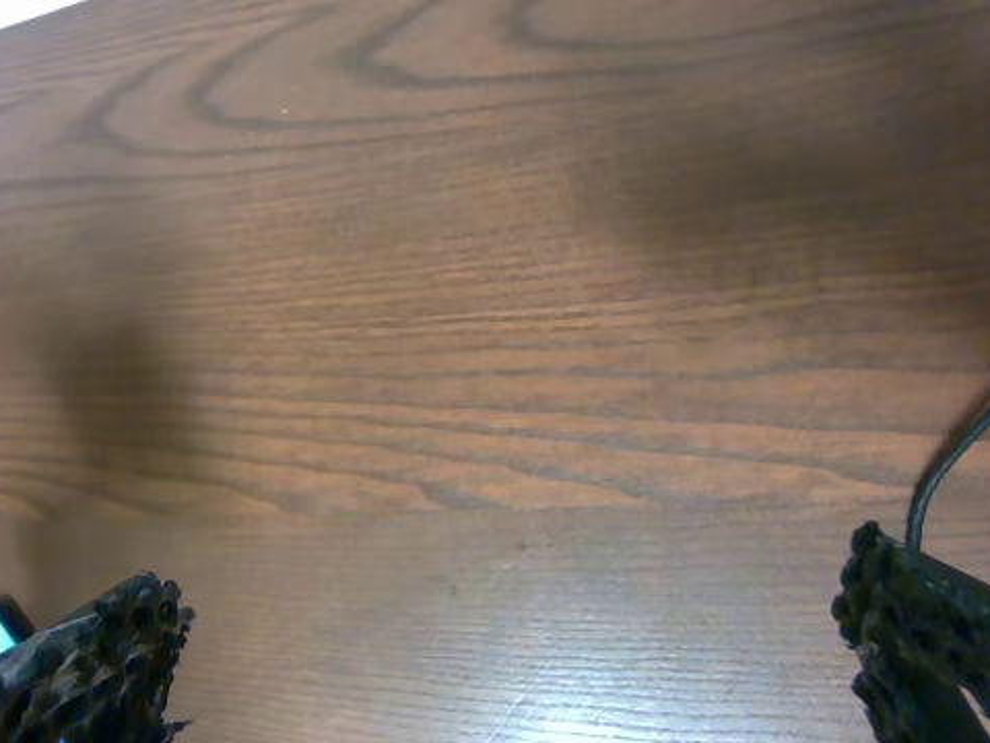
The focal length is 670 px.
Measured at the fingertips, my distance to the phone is 406 mm.
